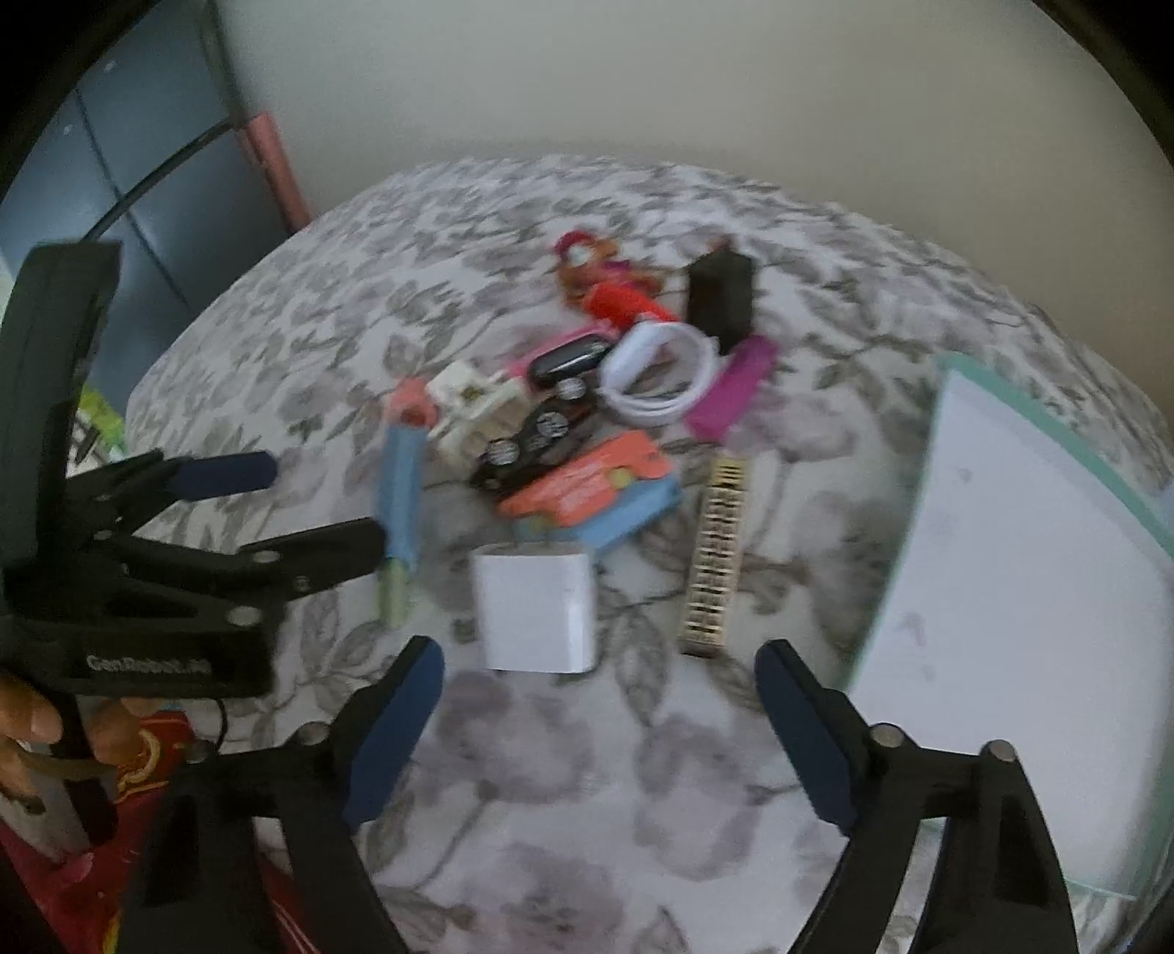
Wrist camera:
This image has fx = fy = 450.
For the floral bedspread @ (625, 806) versus the black toy car @ (548, 435), the deeper object is the black toy car.
To fit around the black toy car @ (548, 435), the fingers should spread 2 cm.
Relative to the camera, the white charger @ (532, 591) sits at a depth of 14 cm.
The segment joining the black toy car @ (548, 435) and the floral bedspread @ (625, 806) has a length of 15 cm.
